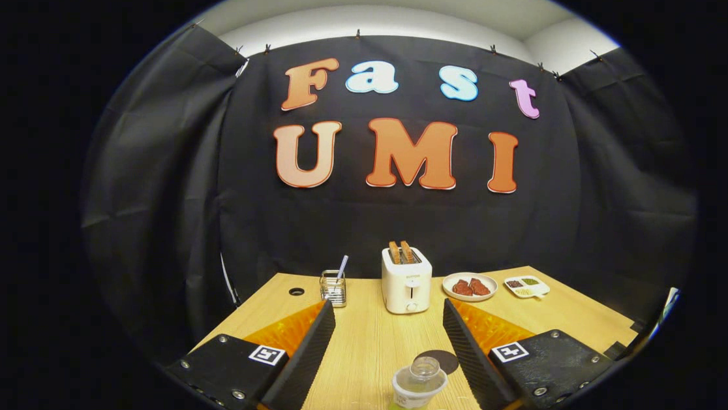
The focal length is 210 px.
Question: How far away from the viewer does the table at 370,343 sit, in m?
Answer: 0.359 meters

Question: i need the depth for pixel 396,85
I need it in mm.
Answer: 725 millimeters

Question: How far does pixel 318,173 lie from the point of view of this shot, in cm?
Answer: 74.7 centimeters

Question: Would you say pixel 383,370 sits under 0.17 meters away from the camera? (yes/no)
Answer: no

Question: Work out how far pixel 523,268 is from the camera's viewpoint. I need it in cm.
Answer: 69.2 centimeters

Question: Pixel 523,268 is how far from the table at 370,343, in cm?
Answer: 75.0 centimeters

